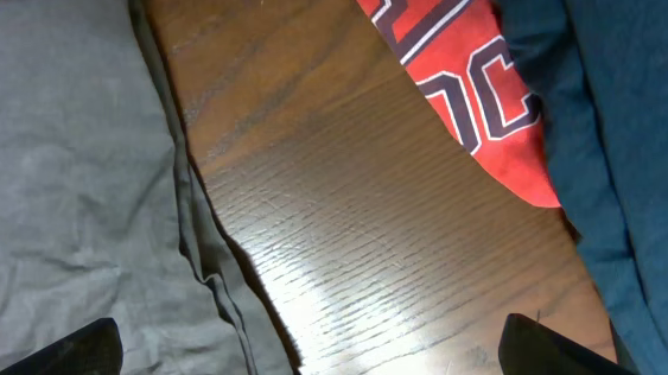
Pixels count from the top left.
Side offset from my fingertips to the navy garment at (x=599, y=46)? Right by 119 mm.
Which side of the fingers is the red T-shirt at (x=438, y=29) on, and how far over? Right by 60 mm.
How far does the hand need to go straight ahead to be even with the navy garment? Approximately 98 mm.
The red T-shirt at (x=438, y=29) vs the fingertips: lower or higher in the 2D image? Higher.
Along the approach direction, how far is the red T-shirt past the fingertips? Approximately 125 mm.
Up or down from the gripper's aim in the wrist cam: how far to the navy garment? Up by 66 mm.
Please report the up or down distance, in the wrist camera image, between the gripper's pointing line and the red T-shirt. Up by 73 mm.
